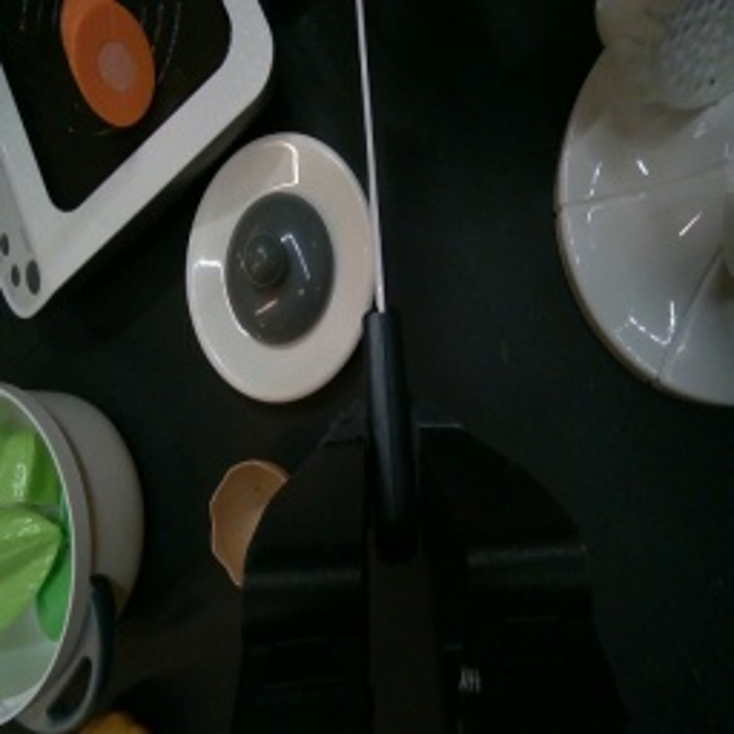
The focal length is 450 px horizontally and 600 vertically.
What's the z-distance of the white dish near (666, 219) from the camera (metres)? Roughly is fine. 0.16
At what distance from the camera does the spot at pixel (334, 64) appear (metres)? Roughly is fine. 0.21
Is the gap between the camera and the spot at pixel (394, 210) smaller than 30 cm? yes
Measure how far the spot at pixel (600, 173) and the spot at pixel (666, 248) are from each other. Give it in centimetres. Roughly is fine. 3
